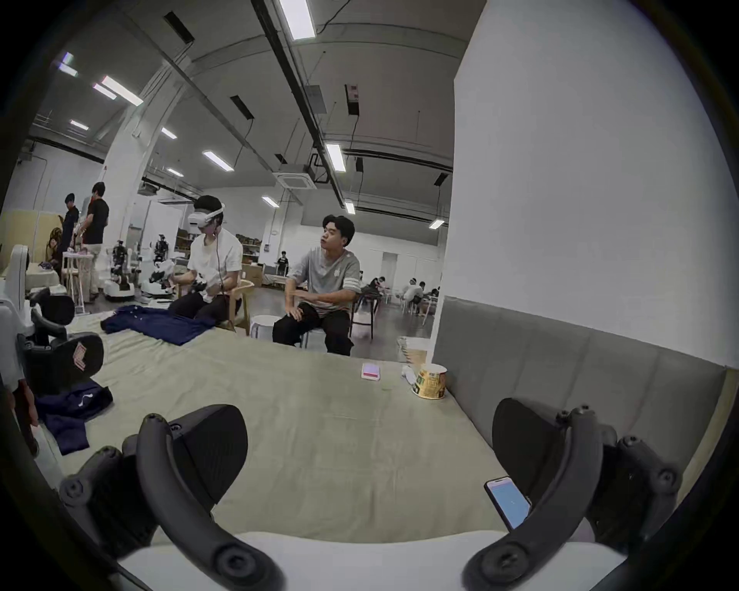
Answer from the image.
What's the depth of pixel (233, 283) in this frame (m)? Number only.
1.36
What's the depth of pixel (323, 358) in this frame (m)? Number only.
0.98
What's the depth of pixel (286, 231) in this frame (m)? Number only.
7.86
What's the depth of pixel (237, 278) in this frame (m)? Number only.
1.39
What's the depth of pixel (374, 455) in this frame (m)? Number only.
0.42
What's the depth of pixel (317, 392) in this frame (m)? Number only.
0.67
